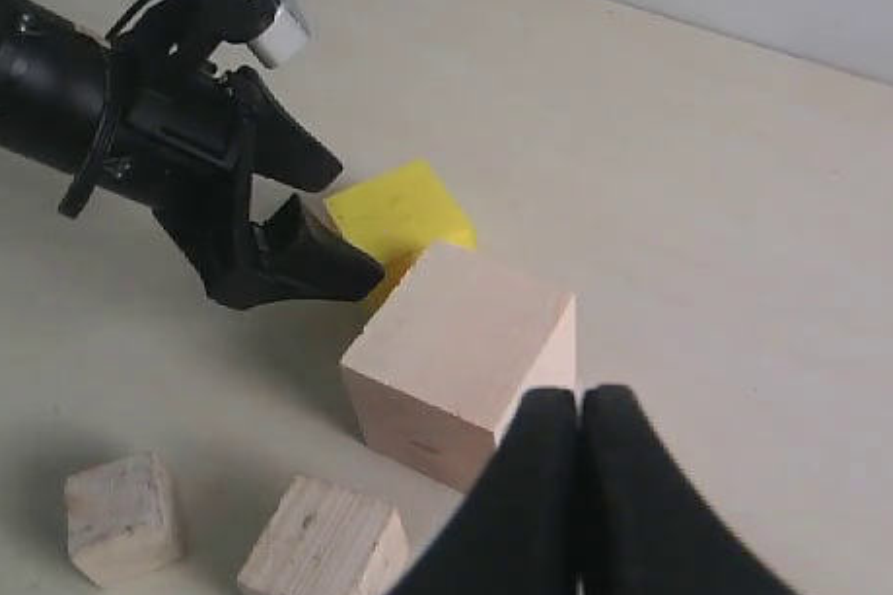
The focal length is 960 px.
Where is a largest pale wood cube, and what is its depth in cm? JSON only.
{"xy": [473, 331], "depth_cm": 43.7}
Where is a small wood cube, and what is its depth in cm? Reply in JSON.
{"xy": [329, 551], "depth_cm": 40.4}
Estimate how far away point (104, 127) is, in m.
0.395
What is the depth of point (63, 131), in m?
0.392
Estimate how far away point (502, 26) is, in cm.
71.6
